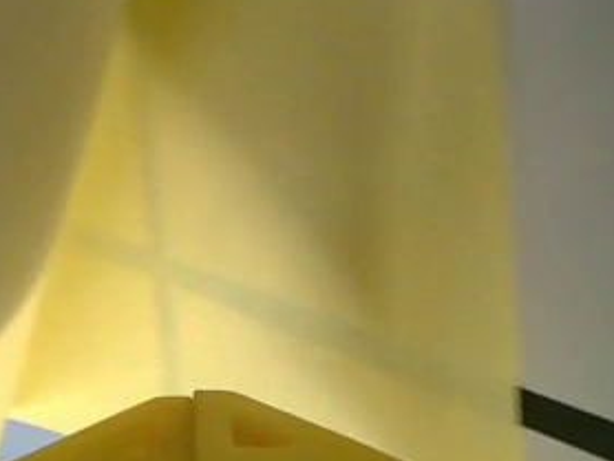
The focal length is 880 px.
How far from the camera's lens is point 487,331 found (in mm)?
86

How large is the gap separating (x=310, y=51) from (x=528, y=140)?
2.5 cm

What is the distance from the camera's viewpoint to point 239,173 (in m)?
0.104

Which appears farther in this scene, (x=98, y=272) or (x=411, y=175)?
(x=98, y=272)

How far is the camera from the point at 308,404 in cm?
10.8

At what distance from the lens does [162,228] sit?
4.63 inches

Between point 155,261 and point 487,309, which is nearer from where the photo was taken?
point 487,309

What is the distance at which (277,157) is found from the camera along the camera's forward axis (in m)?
0.098

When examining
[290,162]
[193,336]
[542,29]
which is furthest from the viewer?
[193,336]

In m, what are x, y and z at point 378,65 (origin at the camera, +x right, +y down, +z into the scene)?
(0.007, -0.016, 0.084)

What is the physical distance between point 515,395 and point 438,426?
11 mm

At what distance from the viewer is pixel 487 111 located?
0.257ft

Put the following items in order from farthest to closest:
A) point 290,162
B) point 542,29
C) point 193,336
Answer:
point 193,336 → point 290,162 → point 542,29

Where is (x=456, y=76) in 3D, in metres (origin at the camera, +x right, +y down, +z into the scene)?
(0.013, -0.014, 0.079)

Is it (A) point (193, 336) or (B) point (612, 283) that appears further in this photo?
(A) point (193, 336)

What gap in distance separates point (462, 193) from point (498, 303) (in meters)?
0.011

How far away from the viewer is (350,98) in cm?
8.8

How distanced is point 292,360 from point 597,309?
0.131 feet

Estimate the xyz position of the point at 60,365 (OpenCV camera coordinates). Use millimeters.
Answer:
(-42, 23, 149)

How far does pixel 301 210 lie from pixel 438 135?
0.021m

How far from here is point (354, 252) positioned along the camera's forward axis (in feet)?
0.311

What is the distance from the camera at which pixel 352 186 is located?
9.2 cm
